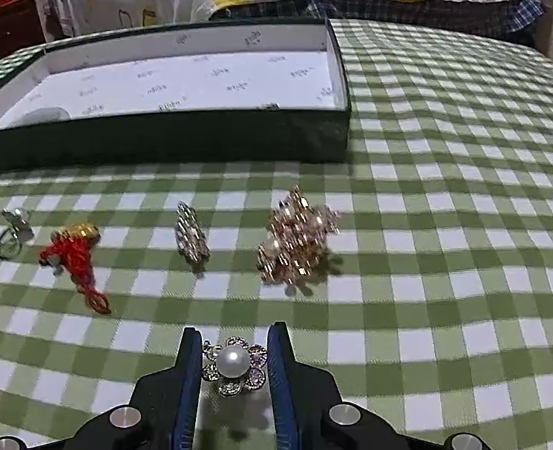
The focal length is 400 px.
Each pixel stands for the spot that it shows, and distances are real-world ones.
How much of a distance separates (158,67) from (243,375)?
34.3 centimetres

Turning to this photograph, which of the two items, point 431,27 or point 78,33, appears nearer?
point 431,27

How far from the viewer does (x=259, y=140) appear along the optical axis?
0.228 metres

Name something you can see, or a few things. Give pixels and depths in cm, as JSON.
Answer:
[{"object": "pearl brooch", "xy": [234, 367], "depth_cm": 11.4}]

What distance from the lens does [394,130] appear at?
267 mm

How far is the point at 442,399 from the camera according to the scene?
129mm

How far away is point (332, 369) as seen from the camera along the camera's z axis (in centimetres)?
14.1

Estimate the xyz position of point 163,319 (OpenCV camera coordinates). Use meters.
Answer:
(-0.046, 0.039, 0.158)

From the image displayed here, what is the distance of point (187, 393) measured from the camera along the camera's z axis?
0.086m

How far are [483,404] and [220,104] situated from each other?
261mm

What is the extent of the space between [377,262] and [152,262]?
104 mm

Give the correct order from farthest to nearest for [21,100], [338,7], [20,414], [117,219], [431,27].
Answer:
[431,27] → [338,7] → [21,100] → [117,219] → [20,414]

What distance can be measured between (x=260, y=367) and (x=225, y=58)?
332 mm

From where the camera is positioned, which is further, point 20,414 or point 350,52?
point 350,52

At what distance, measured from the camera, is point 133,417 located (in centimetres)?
7.2

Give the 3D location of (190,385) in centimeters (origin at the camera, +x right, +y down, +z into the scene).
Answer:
(-2.0, 3.8, 8.9)

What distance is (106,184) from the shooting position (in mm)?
229

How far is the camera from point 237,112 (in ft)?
0.704
